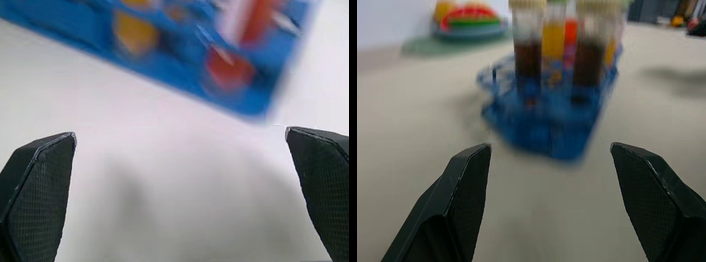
the depth at the spot at [90, 31]?
About 21.4 cm

Is the spot at [327, 204] in front of the rack near [140, 49], as seen from the camera? Yes or no?
Yes

what depth is the spot at [121, 243] at
About 13.3 cm

